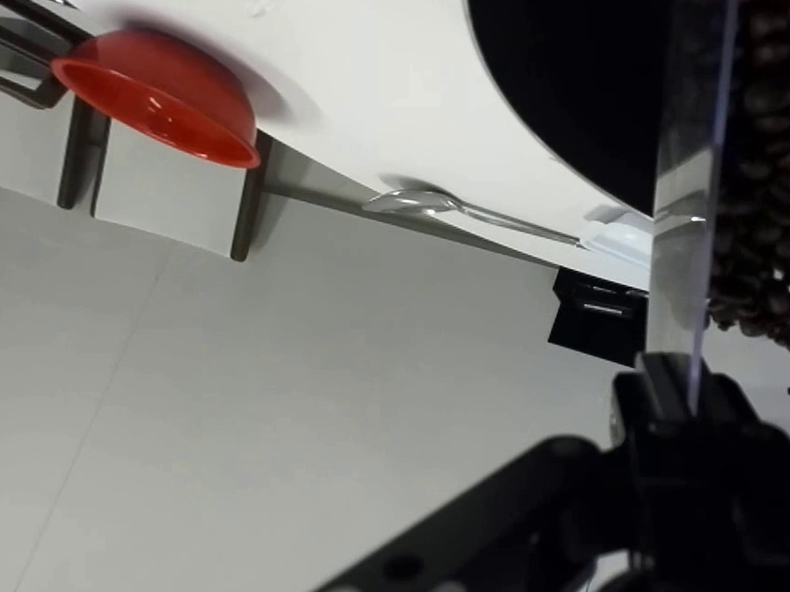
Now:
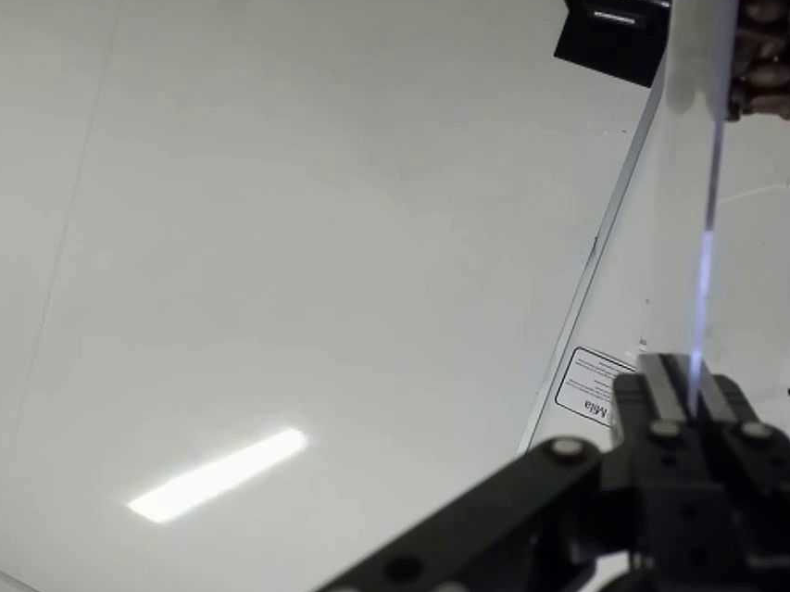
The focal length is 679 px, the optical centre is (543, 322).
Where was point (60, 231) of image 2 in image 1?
[50, 515]
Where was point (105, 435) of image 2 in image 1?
out of view
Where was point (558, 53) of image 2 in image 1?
[550, 339]
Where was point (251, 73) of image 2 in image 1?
[264, 359]
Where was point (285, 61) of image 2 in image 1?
[297, 348]
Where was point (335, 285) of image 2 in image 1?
[327, 569]
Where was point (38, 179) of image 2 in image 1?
[39, 462]
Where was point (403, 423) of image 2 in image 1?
out of view
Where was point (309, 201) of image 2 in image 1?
[308, 480]
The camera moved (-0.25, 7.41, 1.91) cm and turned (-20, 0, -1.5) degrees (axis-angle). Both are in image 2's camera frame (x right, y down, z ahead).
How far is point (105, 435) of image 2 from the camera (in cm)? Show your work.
Match in image 1: out of view, so can't triangulate
Depth by eye ≈ 184.7 cm
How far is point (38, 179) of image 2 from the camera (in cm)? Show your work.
Match in image 1: (39, 462)
Lens distortion: small
Without the rotation = (39, 462) rotated by (20, 0, 1.5) degrees = (42, 209)
Shift in y = 209 - 179 = 30 px
Pixels from centre = 209 - 322 = -113 px
Depth = (focal length · move down - pixels from centre · move ahead) / shift = (679 · 7.41 - (-113) · 1.91) / 30 = (5031.39 - (-215.83)) / 30 = 5247.22 / 30 = 174.9 cm
